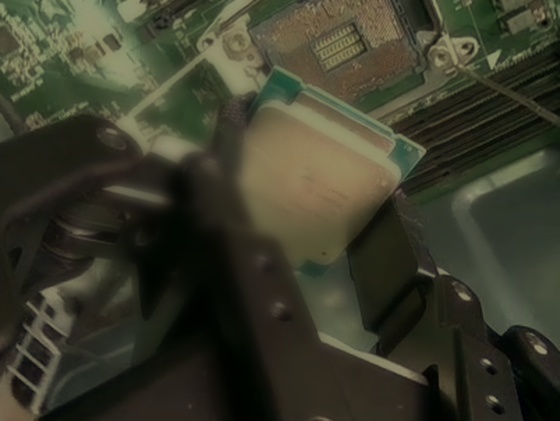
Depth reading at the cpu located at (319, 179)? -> 5.8 inches
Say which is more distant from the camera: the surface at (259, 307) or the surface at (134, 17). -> the surface at (134, 17)
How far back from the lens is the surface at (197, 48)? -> 9.1 inches
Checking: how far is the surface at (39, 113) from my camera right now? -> 9.6 inches
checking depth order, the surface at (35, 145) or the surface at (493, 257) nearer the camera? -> the surface at (35, 145)
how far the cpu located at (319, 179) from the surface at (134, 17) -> 4.3 inches
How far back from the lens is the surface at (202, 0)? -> 8.6 inches
